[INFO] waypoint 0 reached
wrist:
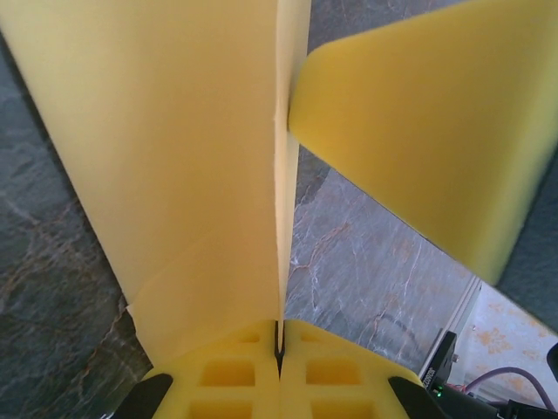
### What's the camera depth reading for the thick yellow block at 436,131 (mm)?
Close to 43 mm.

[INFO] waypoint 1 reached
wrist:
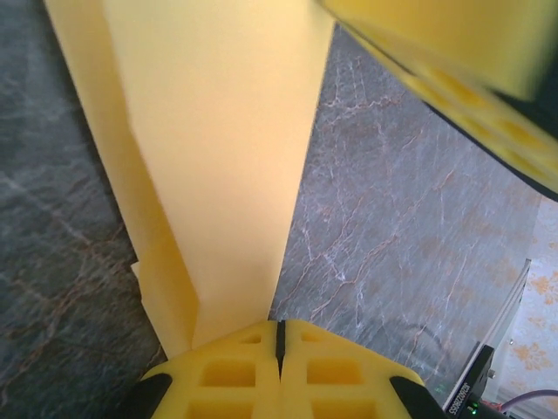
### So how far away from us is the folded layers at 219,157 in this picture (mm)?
About 68 mm from the camera.

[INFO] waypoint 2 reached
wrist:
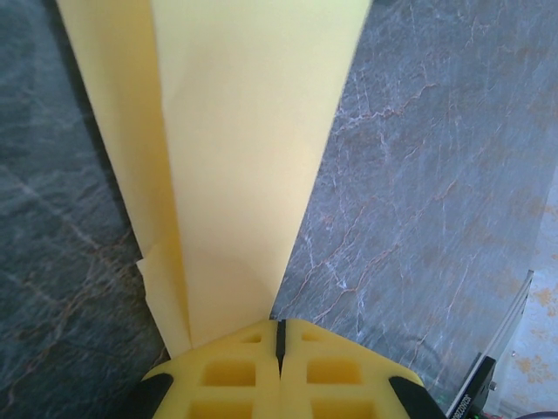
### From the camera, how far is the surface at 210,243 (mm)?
Around 70 mm.

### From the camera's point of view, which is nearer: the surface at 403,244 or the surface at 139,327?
The surface at 139,327.

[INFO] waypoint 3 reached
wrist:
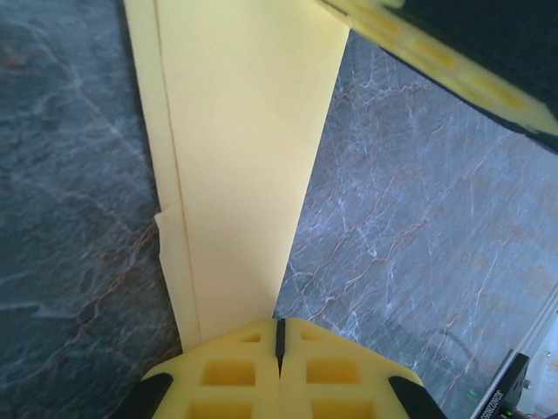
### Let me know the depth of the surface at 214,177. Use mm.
That's 70 mm.

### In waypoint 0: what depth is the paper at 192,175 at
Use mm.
Looks like 76 mm.

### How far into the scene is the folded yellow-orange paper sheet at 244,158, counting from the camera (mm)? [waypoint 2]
70 mm or so.

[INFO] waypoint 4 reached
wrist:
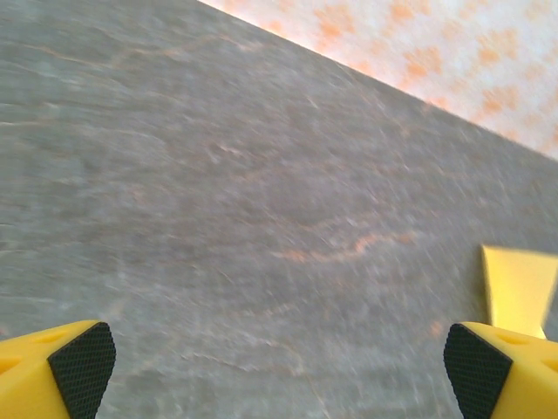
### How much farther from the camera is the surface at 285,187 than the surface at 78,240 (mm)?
That's about 90 mm.

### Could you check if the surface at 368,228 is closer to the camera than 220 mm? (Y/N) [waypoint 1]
Y

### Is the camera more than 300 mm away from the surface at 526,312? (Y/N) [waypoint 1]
Y

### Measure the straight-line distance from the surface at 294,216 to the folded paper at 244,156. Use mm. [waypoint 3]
roughly 23 mm

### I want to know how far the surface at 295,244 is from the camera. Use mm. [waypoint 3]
About 93 mm from the camera.

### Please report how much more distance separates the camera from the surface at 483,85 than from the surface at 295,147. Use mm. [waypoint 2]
Around 87 mm, I think.

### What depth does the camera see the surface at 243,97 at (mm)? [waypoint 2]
About 66 mm.

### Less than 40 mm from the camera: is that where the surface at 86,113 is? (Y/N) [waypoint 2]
N

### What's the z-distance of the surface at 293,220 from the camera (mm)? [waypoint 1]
The depth is 90 mm.

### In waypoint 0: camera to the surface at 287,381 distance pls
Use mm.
Looks like 61 mm.

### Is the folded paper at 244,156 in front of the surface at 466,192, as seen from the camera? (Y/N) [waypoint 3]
Y

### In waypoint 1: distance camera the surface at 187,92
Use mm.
That's 60 mm.

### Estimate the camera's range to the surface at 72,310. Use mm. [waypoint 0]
Maybe 66 mm.

